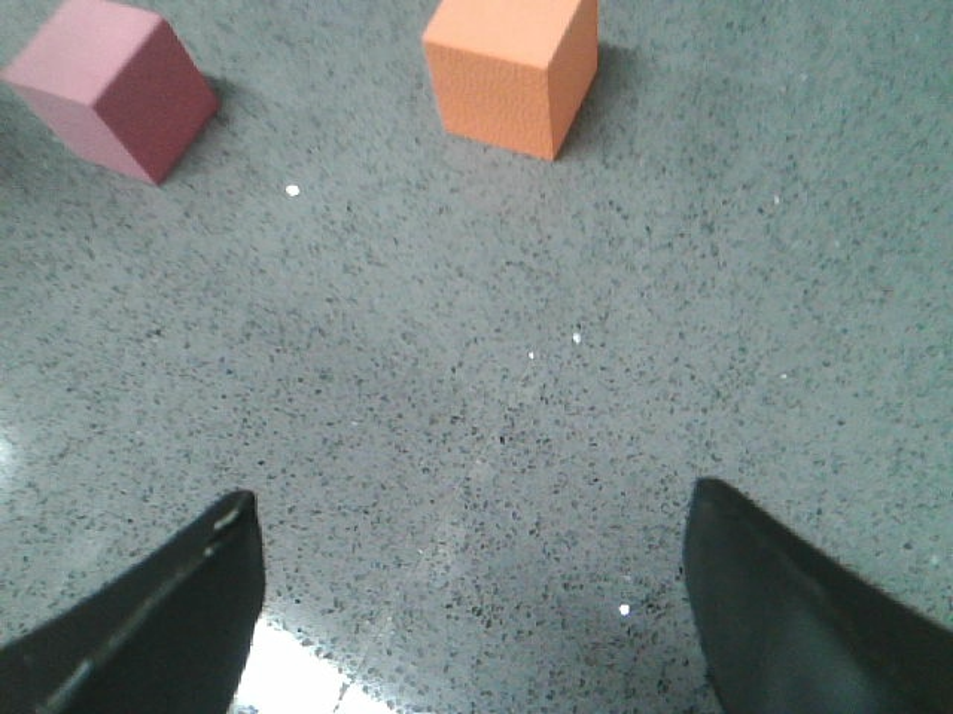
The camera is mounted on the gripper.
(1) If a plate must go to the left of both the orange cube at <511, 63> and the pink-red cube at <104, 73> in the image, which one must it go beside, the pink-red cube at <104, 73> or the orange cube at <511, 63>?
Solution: The pink-red cube
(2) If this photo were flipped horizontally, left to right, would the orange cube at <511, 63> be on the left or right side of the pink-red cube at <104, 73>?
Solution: Left
